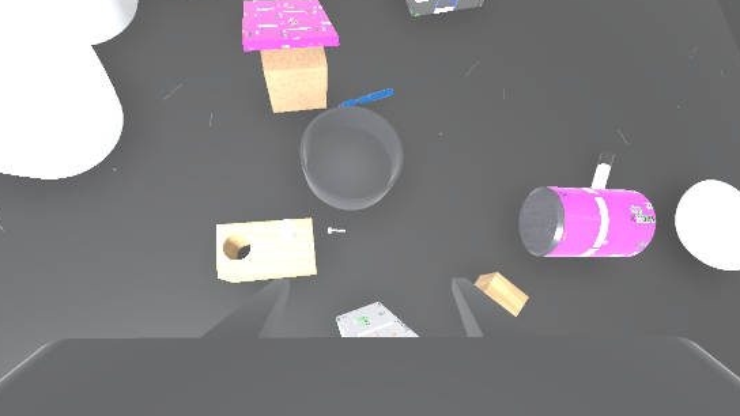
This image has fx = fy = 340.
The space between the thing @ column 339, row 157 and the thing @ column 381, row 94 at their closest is 1.9 cm.
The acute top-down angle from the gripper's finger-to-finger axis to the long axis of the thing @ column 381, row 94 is 23°.
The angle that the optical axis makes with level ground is 71°.
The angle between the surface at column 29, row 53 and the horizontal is 88°.
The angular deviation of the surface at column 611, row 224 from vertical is 73°.
